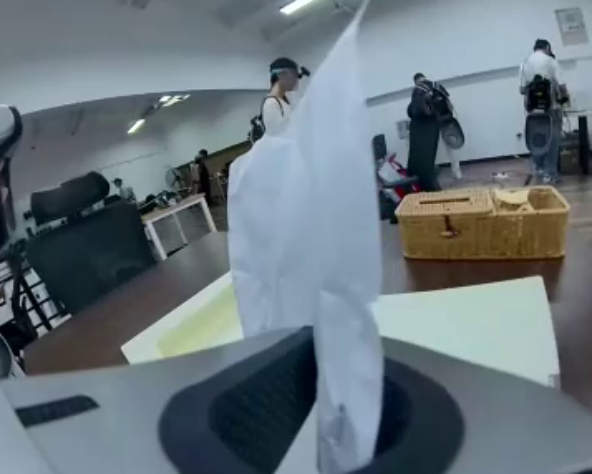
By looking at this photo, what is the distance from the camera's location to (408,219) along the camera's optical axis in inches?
16.87

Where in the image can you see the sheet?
(305,193)

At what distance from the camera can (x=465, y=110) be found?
3095 millimetres

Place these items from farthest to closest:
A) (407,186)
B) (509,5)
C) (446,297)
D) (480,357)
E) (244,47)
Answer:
(244,47) > (509,5) > (407,186) > (446,297) > (480,357)

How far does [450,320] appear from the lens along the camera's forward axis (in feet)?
0.98

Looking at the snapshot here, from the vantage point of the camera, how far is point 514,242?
0.33 metres

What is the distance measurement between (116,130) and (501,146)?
8.27m

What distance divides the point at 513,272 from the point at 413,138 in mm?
1620

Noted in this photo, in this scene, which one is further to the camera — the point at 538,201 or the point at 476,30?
the point at 476,30

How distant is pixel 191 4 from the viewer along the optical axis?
2.56 metres

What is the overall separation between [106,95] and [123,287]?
8.790 feet

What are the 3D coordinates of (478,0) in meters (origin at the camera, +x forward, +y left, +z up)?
(2.067, -2.584, 3.339)

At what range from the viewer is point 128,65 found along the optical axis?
2247 millimetres

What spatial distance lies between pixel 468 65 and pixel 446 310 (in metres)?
4.27

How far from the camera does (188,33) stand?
274.2 cm

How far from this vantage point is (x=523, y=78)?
1.67 meters

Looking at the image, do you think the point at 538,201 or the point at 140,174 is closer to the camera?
the point at 538,201

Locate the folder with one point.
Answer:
[480,328]

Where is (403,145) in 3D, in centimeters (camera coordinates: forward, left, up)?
(392.4, -188.5, 159.3)
